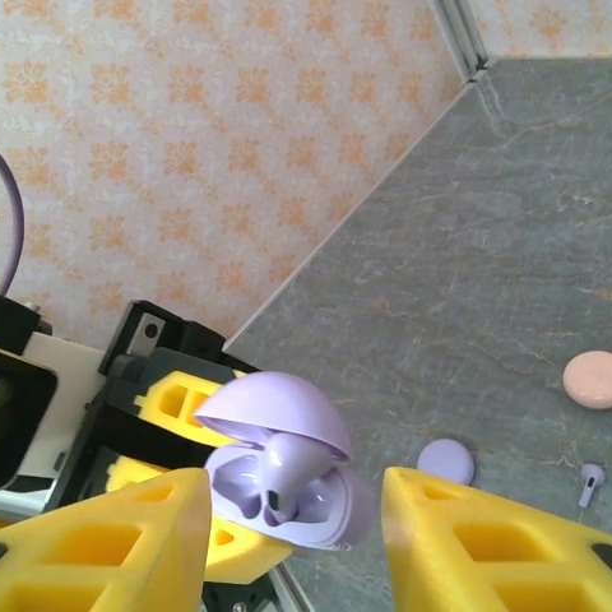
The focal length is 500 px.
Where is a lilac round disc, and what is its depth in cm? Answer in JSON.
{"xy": [446, 459], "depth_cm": 43.2}
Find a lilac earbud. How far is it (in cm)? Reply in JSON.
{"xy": [296, 459], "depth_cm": 11.9}
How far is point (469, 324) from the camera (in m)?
0.521
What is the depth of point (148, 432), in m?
0.191
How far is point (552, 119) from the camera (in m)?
0.627
